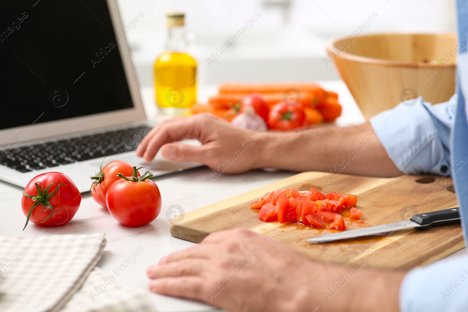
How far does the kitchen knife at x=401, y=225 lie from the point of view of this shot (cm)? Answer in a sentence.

The depth of the kitchen knife at x=401, y=225 is 92.6 cm.

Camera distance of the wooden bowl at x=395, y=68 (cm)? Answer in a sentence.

In camera coordinates, the wooden bowl at x=395, y=68 has a depth of 123.5 cm.

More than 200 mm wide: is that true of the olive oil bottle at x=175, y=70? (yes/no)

no

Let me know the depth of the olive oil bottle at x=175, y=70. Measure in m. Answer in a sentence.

The olive oil bottle at x=175, y=70 is at a depth of 1.517 m.

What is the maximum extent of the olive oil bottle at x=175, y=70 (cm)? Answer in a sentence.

Along its longest axis, the olive oil bottle at x=175, y=70 measures 22.1 cm.

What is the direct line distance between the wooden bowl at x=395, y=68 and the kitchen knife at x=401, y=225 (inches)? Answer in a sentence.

A straight line from the wooden bowl at x=395, y=68 to the kitchen knife at x=401, y=225 would be 15.6 in long.

